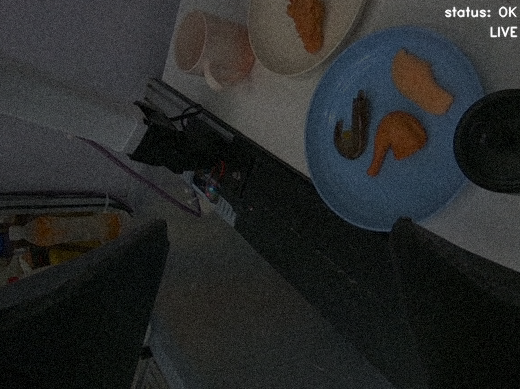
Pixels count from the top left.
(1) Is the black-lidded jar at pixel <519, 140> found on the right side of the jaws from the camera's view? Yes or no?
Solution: yes
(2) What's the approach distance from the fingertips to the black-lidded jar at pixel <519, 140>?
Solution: roughly 7.3 centimeters
